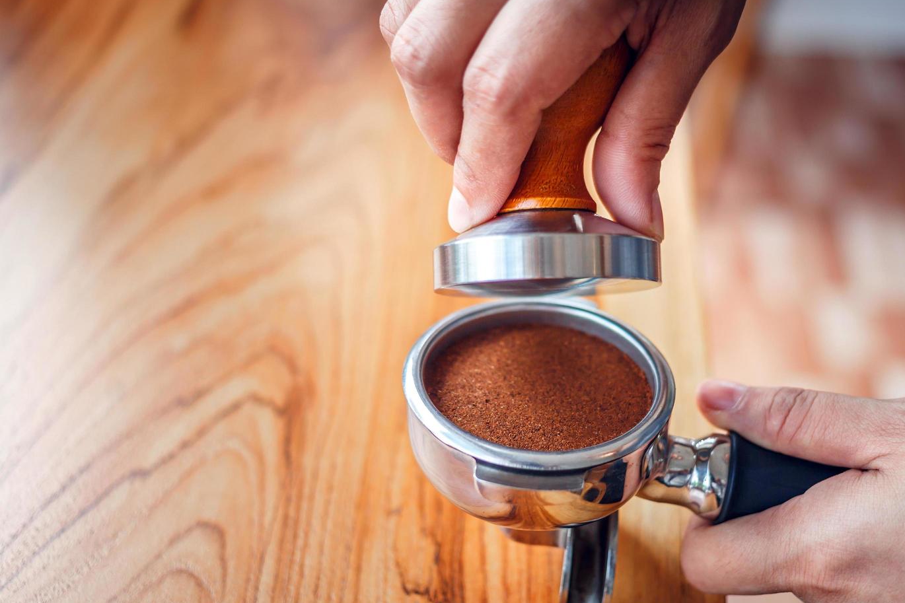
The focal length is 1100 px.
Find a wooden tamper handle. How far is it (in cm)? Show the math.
Position in the image: (570, 139)
Edge pixels: (532, 208), (621, 37)
Size in pixels = √((621 − 532)² + (208 − 37)²) = 193 px
True size ≈ 4.9 cm
Depth = focal length × true size / size in pixels = 1100 × 4.9 / 193 = 27.9 cm
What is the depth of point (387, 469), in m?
0.319
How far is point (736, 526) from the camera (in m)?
0.282
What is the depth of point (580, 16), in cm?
25.1
